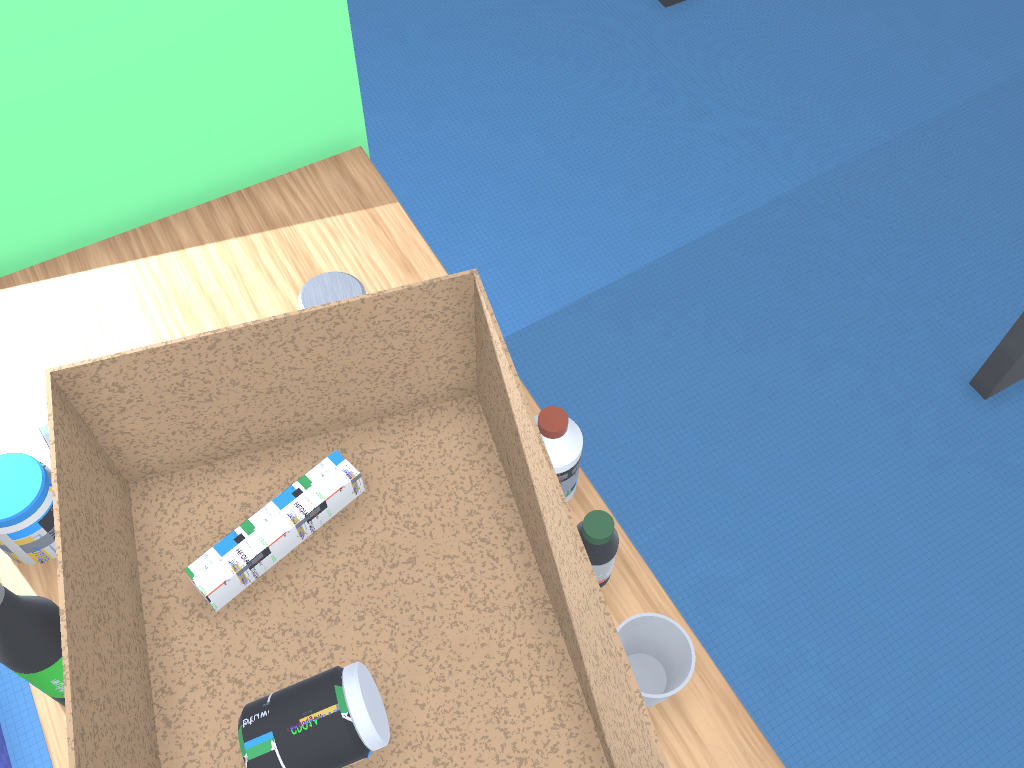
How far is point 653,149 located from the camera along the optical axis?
2362 millimetres

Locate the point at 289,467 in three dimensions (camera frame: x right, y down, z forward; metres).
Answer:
(-0.244, 0.091, 1.034)

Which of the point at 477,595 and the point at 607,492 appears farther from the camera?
the point at 607,492

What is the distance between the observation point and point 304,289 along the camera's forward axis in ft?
3.393

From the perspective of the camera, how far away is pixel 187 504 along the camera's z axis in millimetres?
1008

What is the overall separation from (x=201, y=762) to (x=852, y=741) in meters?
1.148

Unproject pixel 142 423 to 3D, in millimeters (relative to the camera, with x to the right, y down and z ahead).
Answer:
(-368, 39, 940)

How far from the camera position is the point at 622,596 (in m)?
0.962

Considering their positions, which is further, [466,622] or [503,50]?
[503,50]

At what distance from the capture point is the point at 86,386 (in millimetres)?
869

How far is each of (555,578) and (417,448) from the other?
0.793 ft

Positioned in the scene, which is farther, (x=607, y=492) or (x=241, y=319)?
(x=607, y=492)

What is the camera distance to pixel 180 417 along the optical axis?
0.951 meters

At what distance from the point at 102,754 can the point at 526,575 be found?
1.379ft

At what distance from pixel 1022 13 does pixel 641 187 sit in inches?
52.74

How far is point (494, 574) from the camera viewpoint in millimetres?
970

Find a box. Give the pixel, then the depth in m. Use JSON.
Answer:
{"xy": [275, 530], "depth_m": 0.947}

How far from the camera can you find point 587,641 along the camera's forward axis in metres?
0.818
